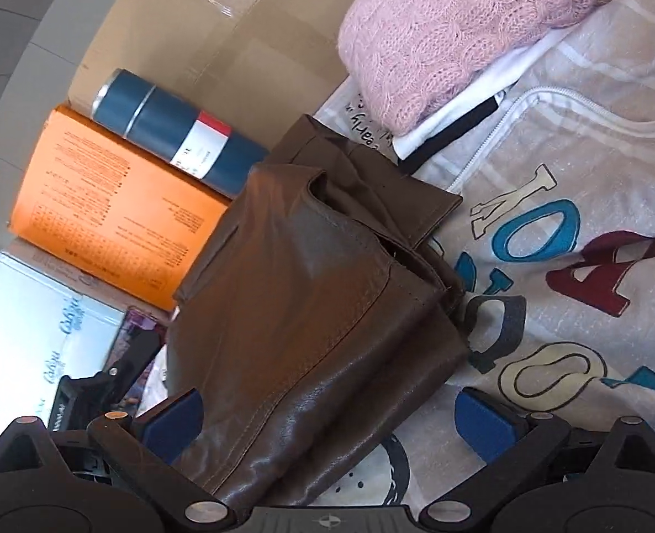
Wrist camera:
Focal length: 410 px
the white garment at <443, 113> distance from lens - 19.8cm
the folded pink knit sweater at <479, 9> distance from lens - 16.8cm
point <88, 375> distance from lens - 50.1cm
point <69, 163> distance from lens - 42.2cm
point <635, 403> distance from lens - 8.6cm
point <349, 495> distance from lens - 15.4cm
